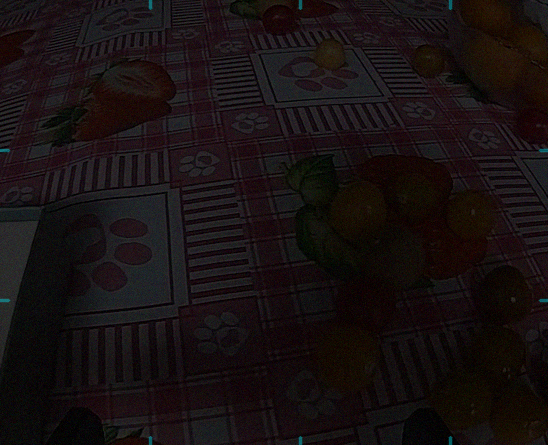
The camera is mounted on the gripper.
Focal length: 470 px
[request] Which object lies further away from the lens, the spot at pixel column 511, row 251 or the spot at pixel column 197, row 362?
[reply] It's the spot at pixel column 511, row 251.
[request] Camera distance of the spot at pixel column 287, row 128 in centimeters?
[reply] Its depth is about 24.5 cm.
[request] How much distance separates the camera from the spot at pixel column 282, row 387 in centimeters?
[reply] It's roughly 15.4 cm from the lens.
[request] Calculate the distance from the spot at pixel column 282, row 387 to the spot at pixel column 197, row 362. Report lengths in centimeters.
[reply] Somewhere around 3.1 cm.
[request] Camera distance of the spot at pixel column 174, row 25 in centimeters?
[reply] Maybe 33.5 cm.
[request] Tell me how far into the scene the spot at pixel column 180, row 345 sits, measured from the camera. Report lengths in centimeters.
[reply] I'd estimate 16.4 cm.
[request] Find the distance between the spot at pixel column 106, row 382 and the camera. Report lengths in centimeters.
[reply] 15.3 cm.
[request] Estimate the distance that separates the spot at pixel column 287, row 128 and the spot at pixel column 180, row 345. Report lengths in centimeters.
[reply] Estimated: 13.0 cm.
